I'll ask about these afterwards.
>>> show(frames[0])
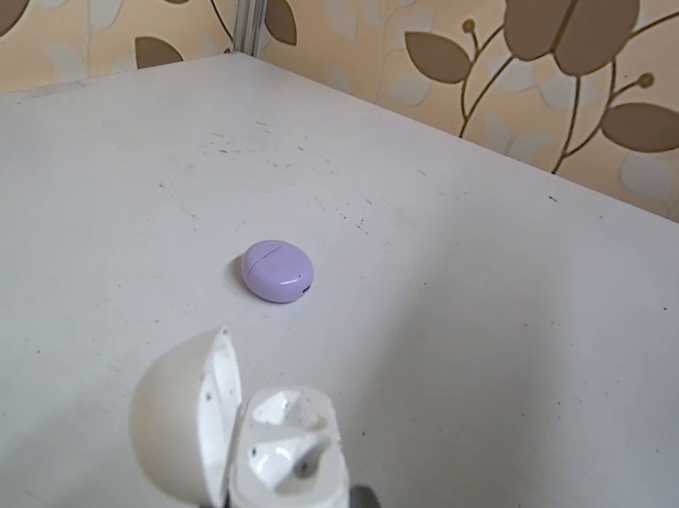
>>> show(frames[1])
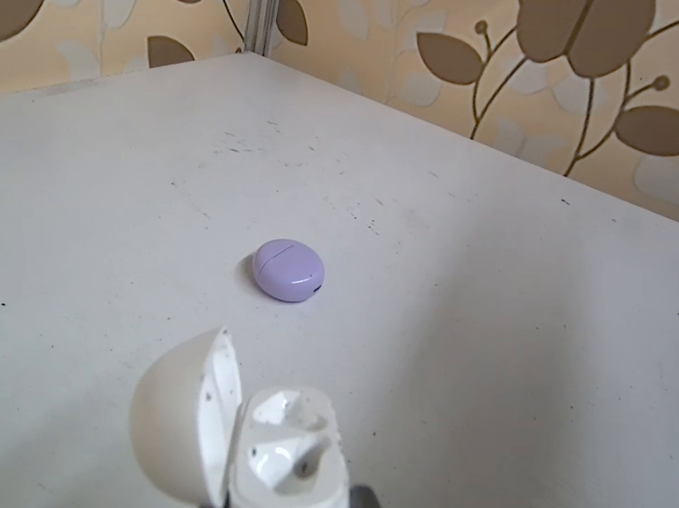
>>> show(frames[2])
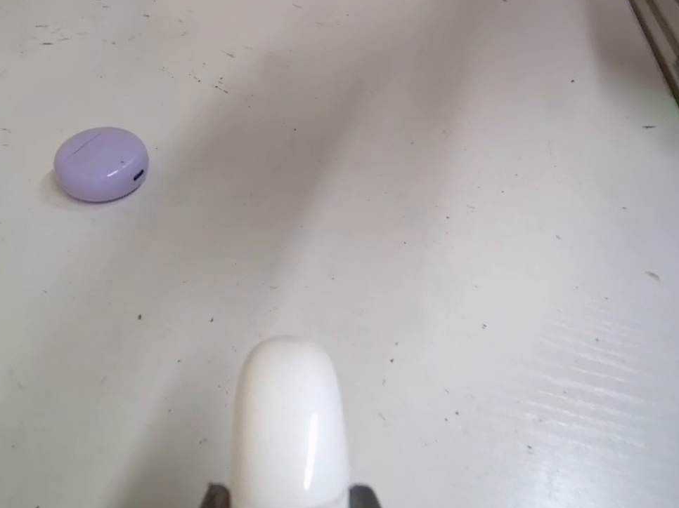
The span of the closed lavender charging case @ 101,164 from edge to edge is 49 millimetres.
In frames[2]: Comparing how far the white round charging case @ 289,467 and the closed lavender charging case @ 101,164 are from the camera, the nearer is the white round charging case.
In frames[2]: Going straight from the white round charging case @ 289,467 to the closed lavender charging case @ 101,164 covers 214 millimetres.
